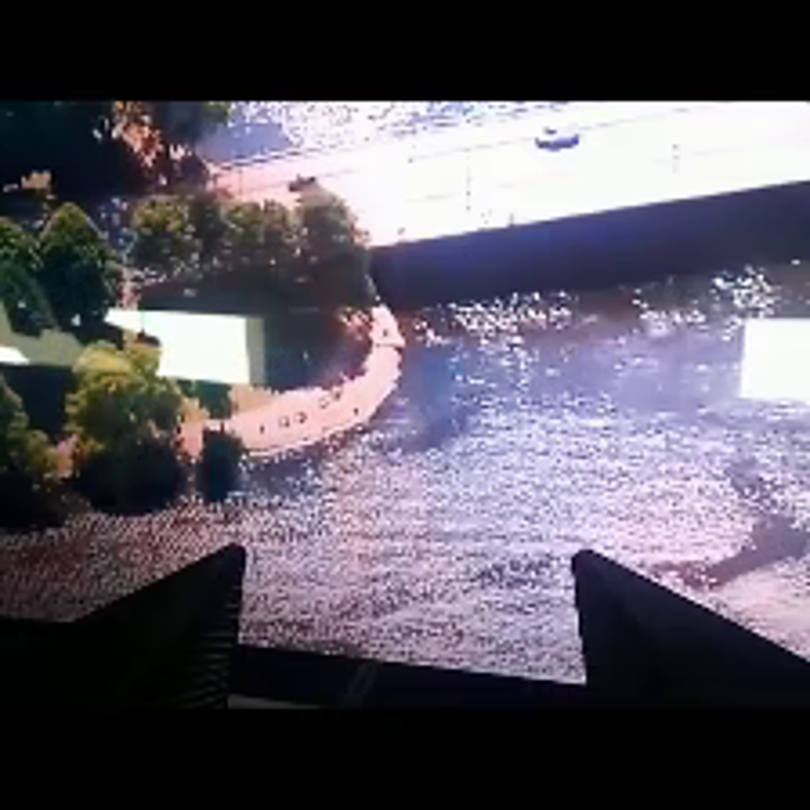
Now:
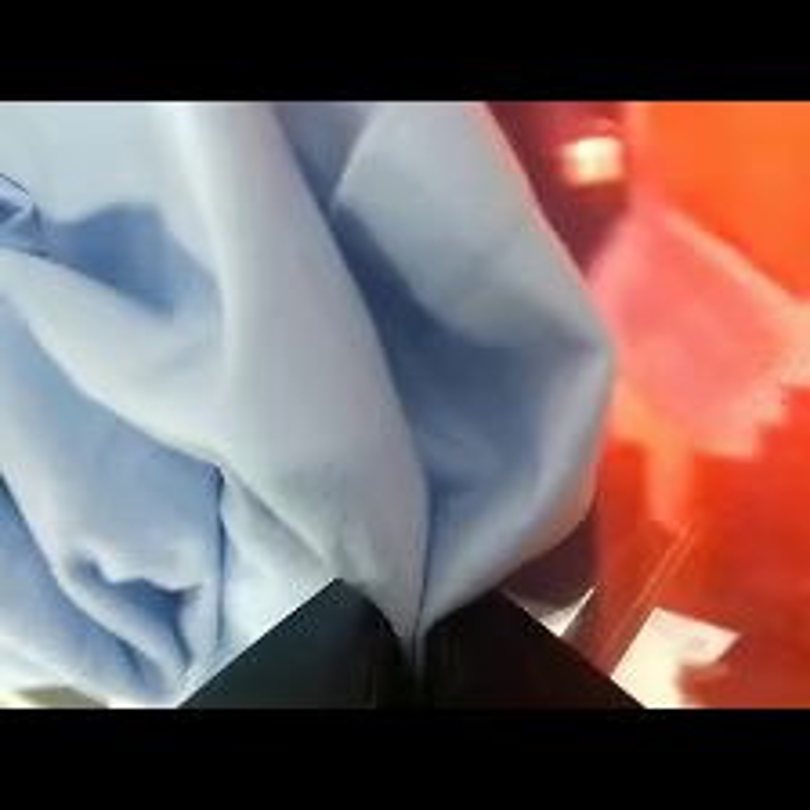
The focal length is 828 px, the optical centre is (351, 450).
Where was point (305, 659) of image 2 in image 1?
on the gripper
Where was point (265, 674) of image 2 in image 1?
on the gripper
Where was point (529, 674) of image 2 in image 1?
on the gripper
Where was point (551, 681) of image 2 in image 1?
on the gripper
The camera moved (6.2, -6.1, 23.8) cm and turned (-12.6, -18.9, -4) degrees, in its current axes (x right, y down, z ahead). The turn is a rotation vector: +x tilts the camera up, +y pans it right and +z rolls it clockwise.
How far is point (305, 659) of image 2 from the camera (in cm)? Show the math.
In image 1: it moves with the camera, so can't triangulate
Depth ≈ 11.2 cm
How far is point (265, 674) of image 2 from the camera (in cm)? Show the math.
In image 1: it moves with the camera, so can't triangulate
Depth ≈ 10.8 cm
